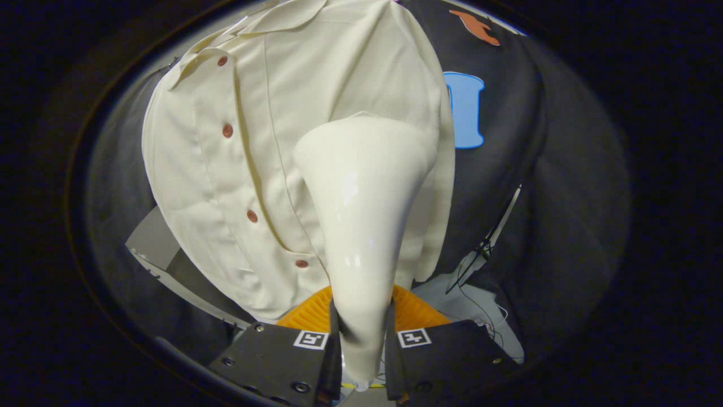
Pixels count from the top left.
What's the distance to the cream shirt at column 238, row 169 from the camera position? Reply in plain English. 5.5 inches or so.
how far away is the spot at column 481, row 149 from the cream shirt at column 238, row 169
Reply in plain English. I'd say 25.7 inches.
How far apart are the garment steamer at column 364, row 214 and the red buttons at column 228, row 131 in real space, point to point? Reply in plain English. Looks like 6.0 inches.
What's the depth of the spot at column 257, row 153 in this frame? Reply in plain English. Estimated at 5.3 inches.
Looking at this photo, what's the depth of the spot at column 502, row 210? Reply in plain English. That's 27.4 inches.
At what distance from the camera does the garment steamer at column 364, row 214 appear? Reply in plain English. Somewhere near 3.7 inches.
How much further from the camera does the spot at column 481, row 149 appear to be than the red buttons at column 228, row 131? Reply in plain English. 15.1 inches.
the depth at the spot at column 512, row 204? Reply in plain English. Somewhere near 26.7 inches.
